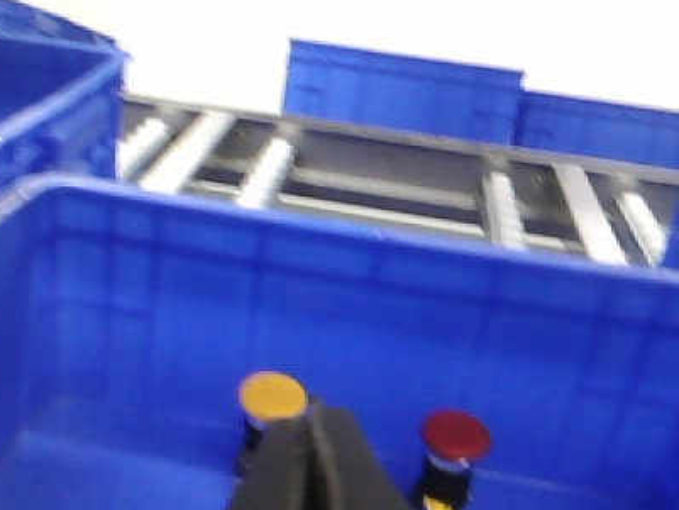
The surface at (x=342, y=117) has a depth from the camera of 60.2 inches.
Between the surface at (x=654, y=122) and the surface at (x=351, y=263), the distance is 56.6 inches.
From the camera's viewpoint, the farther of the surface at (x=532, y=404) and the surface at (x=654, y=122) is the surface at (x=654, y=122).
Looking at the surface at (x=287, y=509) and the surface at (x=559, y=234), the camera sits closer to the surface at (x=287, y=509).
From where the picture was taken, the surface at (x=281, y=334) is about 20.3 inches away.
